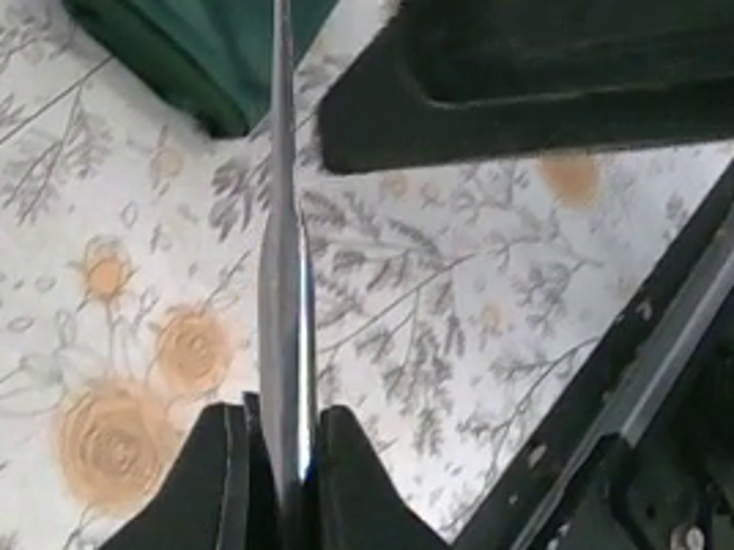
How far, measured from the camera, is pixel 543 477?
1.534 ft

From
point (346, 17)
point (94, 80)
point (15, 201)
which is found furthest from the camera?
point (346, 17)

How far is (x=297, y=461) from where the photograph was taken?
0.390 ft

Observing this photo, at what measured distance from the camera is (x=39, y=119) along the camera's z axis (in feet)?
1.189

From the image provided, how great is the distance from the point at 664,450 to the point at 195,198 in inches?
9.12

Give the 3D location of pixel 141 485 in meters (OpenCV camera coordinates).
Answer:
(-0.068, 0.063, 0.351)

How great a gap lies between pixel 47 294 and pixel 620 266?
0.912ft

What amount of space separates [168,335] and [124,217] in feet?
0.131

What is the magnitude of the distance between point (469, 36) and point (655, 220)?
1.512ft

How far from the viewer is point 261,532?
0.103 metres

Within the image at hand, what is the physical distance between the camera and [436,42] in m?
0.116

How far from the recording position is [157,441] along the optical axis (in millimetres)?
359

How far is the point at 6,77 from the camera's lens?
0.359m

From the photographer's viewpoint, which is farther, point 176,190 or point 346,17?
point 346,17

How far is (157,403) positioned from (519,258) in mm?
186

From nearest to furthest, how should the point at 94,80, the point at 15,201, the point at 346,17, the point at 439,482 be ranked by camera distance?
the point at 15,201, the point at 94,80, the point at 439,482, the point at 346,17

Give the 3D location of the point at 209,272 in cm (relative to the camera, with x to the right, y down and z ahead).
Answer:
(-5.3, -0.1, 38.8)

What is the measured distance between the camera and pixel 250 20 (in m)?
0.403

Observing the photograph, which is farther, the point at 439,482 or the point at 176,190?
the point at 439,482

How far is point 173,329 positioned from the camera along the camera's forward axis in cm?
37.3

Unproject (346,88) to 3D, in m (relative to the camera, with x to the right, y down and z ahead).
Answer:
(-0.004, -0.032, 0.201)

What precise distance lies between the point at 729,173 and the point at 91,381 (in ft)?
1.264

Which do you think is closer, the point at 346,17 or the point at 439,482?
the point at 439,482
